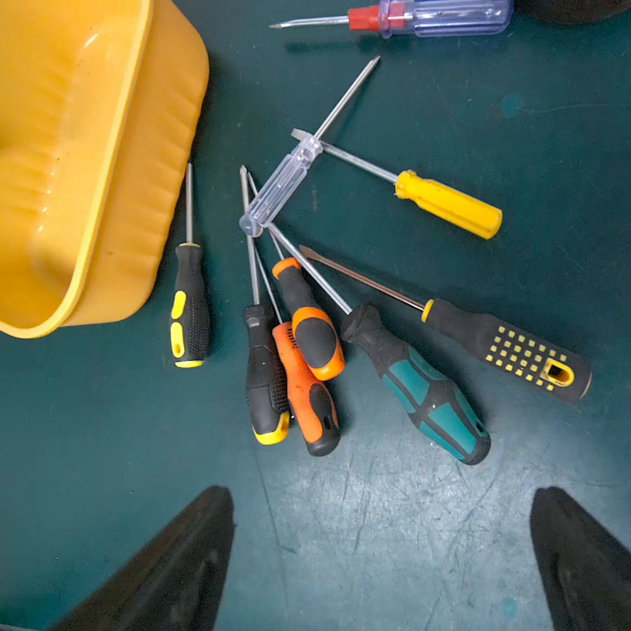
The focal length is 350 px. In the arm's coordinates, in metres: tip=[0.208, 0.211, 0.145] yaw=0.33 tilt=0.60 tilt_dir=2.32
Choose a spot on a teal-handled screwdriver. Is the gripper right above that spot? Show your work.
Teal-handled screwdriver: at (427, 385)
Going straight down, the gripper lands at: (427, 425)
Gap right in the picture ≈ 0.000 m
Gap up in the picture ≈ 0.020 m
Picture right, in the arm's axes = (cos(yaw), sin(yaw)) = (cos(0.33), sin(0.33)) = (0.946, 0.324)
Picture up, in the arm's axes = (-sin(yaw), cos(yaw)) = (-0.324, 0.946)
Move = gap right · picture right + gap up · picture up = 0.000 · (0.946, 0.324) + 0.020 · (-0.324, 0.946) = (-0.006, 0.019) m
New position = tip + move = (0.208, 0.211) + (-0.006, 0.019) = (0.202, 0.230) m
Distance to move = √((-0.006)² + 0.019²) = 0.01992 m
Lined up (within 0.02 m)? 0.01992 < 0.02, so yes
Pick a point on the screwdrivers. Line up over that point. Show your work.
Screwdrivers: at (313, 341)
Going straight down, the gripper lands at: (427, 425)
Gap right in the picture ≈ -0.074 m
Gap up in the picture ≈ 0.042 m
Picture right, in the arm's axes = (cos(yaw), sin(yaw)) = (cos(0.33), sin(0.33)) = (0.946, 0.324)
Picture up, in the arm's axes = (-sin(yaw), cos(yaw)) = (-0.324, 0.946)
Move = gap right · picture right + gap up · picture up = -0.074 · (0.946, 0.324) + 0.042 · (-0.324, 0.946) = (-0.084, 0.016) m
New position = tip + move = (0.208, 0.211) + (-0.084, 0.016) = (0.124, 0.227) m
Distance to move = √((-0.084)² + 0.016²) = 0.086 m
Lined up already (within 0.02 m)? 0.086 ≥ 0.02, so no
